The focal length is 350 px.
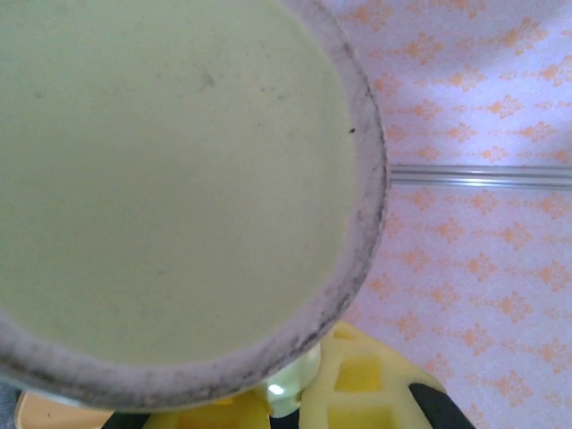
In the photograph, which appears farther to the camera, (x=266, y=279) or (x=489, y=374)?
(x=489, y=374)

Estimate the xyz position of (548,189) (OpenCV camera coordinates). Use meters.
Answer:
(0.542, -0.052, 0.707)

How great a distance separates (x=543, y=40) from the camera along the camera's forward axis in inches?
18.22

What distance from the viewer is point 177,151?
67 mm

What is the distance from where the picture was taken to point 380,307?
746 millimetres

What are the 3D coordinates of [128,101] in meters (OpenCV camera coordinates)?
(-0.029, -0.022, 0.067)

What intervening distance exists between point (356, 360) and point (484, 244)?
2.487 feet

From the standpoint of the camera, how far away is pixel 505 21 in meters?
0.452

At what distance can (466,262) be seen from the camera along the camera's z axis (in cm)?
71.5

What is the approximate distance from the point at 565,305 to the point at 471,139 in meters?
0.343

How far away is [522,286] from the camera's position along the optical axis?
66.1 centimetres

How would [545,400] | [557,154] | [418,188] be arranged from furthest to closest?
[418,188]
[557,154]
[545,400]

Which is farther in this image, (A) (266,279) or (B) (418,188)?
(B) (418,188)

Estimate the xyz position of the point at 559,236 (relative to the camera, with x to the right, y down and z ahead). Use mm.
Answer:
(533, 40, 669)

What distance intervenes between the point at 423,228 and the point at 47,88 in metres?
0.798

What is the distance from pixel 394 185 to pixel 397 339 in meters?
0.350

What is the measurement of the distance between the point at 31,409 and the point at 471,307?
0.700 meters

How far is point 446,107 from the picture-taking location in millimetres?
619

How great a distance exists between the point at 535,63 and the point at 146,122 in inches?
24.04

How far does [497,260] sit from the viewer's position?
2.280ft

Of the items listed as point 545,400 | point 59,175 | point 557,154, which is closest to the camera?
point 59,175

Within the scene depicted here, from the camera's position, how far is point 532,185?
2.335 ft

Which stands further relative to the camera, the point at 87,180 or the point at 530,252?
the point at 530,252
